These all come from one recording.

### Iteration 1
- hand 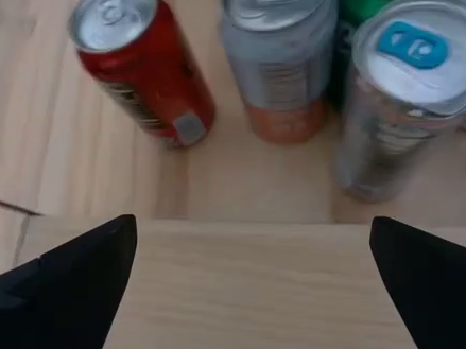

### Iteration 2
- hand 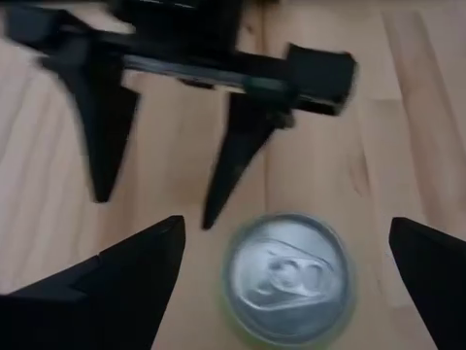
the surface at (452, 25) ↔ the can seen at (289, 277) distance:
0.34 m
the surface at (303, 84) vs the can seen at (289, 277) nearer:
The surface at (303, 84)
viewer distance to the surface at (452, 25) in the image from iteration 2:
0.33 m

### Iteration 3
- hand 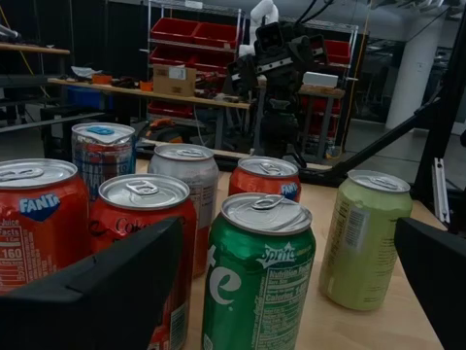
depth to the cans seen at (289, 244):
0.17 m
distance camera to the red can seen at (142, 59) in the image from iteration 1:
0.19 m
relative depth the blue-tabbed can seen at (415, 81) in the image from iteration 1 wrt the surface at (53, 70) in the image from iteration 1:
-0.23 m
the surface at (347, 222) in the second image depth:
0.26 m
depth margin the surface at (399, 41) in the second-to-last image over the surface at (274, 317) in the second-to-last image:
0.11 m
